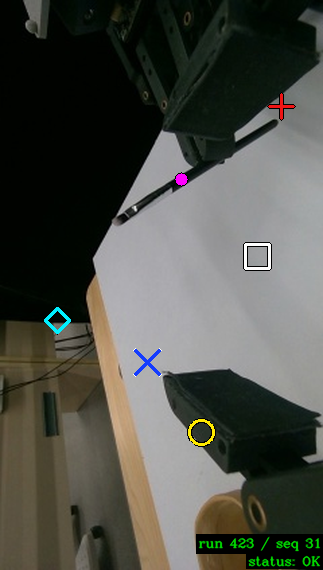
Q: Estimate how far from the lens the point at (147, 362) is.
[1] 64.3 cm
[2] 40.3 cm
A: 2
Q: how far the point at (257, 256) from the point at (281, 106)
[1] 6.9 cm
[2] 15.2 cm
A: 2
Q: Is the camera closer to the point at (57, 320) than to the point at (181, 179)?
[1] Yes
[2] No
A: 2
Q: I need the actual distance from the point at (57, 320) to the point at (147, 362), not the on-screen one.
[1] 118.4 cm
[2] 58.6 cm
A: 1
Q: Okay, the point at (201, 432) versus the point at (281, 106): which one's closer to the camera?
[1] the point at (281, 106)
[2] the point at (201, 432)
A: 2
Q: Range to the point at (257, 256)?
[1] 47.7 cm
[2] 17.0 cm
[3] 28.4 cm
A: 3
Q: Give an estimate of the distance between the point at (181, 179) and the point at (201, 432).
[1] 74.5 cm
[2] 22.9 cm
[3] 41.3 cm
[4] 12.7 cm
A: 4
